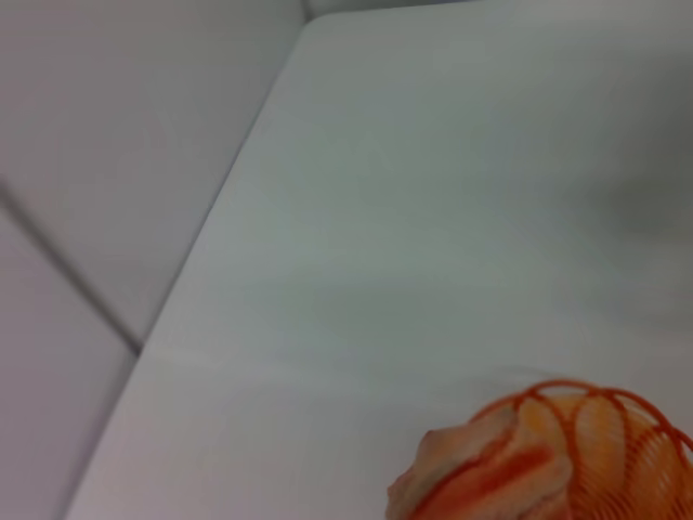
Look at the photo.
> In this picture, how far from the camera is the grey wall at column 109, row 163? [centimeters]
40.1cm.
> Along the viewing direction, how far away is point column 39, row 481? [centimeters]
36.8cm.
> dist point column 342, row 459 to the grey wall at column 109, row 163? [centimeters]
22.3cm.
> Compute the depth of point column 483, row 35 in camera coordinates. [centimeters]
58.1cm.
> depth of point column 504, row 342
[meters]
0.383m.
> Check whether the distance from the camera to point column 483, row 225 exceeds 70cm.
No.
